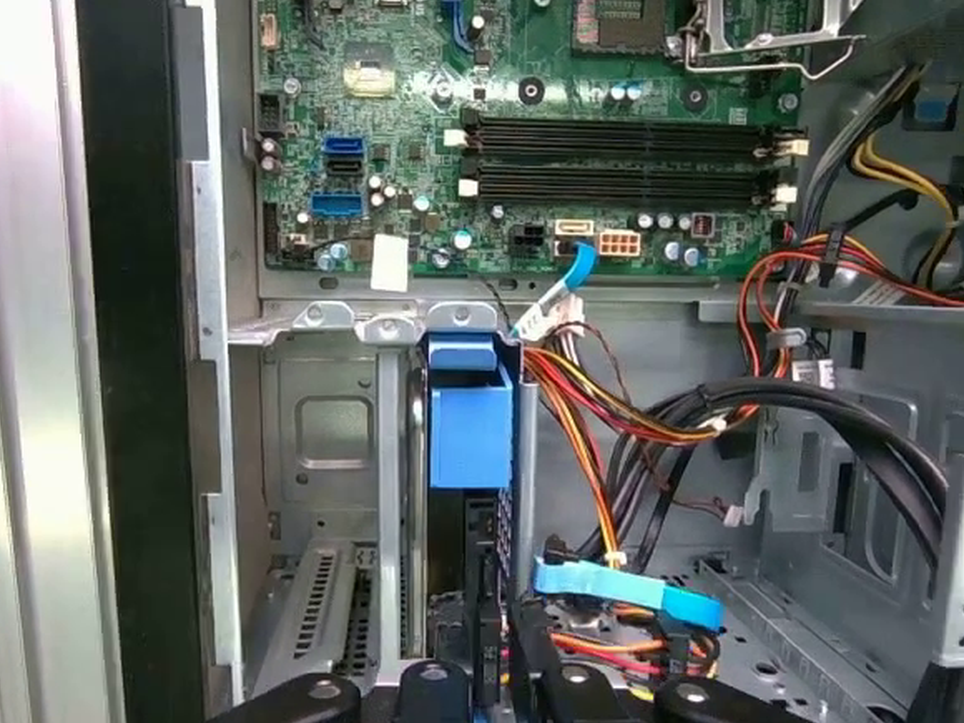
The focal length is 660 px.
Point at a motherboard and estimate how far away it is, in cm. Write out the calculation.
Position in the image: (491, 123)
Opposite edges: (256, 129), (795, 129)
Apparent size = 795 - 256 = 539 px
True size: about 24.0 cm
Depth = focal length * true size / apparent size = 660 * 24.0 / 539 = 29.4 cm
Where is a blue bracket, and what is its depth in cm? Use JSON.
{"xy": [708, 614], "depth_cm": 18.6}
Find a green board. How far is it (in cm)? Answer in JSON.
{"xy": [391, 107], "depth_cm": 29.2}
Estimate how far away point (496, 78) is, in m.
0.292
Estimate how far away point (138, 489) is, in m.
0.150
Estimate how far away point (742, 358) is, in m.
0.331
